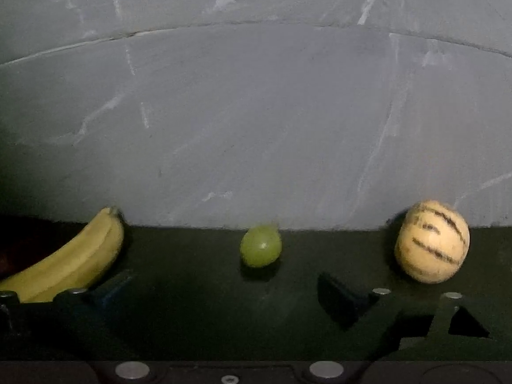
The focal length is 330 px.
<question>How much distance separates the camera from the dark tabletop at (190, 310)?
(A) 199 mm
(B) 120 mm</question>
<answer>A</answer>
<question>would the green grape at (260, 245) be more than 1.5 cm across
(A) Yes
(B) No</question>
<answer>A</answer>
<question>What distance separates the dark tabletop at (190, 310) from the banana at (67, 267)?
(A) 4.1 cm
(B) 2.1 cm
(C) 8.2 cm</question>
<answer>C</answer>
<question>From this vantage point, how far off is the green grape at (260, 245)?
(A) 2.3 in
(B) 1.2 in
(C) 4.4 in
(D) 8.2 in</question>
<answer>D</answer>
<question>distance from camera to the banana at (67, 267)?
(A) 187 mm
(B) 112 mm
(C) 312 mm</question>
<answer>A</answer>
